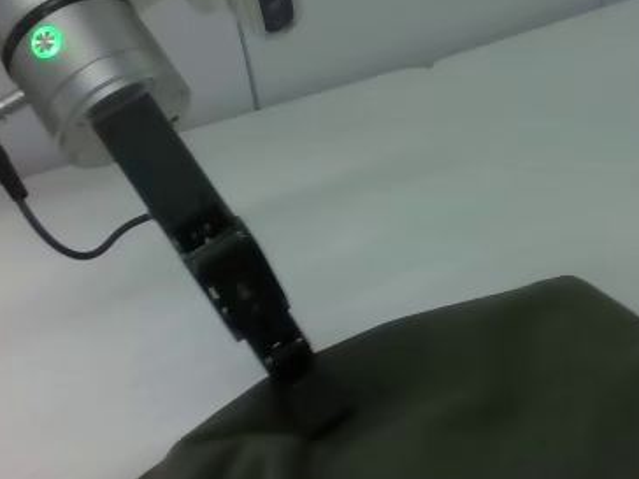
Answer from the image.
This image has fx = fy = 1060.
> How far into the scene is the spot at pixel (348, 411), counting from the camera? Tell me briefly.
43.9cm or so.
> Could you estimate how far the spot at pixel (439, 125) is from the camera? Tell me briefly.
It's 80.6cm away.
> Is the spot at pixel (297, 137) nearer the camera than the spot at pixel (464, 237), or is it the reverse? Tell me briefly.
That's the spot at pixel (464, 237).
